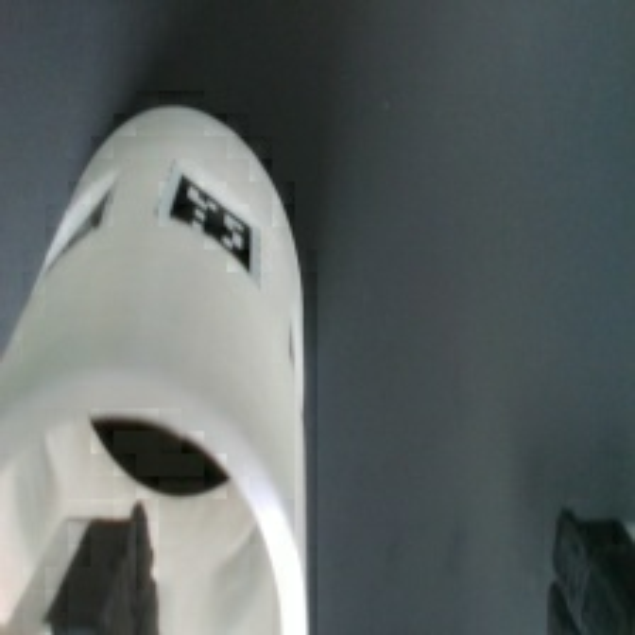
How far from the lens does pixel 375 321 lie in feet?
0.593

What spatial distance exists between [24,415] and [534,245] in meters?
0.181

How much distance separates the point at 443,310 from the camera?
0.607 feet

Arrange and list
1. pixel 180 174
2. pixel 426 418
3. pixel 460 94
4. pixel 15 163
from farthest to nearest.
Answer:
pixel 426 418 > pixel 460 94 > pixel 15 163 > pixel 180 174

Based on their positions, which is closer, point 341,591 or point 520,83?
point 520,83

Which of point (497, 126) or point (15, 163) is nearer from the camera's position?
point (15, 163)

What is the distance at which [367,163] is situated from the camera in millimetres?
170

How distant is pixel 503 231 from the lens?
18.4cm

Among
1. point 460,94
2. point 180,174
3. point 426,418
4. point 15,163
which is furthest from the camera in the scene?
point 426,418

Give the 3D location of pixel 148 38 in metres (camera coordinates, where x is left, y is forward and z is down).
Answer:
(0.058, 0.150, -0.051)

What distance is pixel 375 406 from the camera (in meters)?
0.187

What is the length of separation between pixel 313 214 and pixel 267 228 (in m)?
0.038

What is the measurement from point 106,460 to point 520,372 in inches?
6.68

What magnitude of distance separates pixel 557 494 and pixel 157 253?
195 mm

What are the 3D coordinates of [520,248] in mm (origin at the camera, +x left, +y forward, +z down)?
(-82, 187, -15)

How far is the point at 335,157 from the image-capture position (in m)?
0.167

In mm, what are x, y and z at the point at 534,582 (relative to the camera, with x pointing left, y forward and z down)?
(-103, 217, 73)

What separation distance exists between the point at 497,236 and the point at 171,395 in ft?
0.489

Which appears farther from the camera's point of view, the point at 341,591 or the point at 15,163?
the point at 341,591

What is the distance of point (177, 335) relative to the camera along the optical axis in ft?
0.262

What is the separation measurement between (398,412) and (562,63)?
0.333 feet

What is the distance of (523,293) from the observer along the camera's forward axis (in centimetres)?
19.0

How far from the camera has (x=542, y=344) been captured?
0.196m
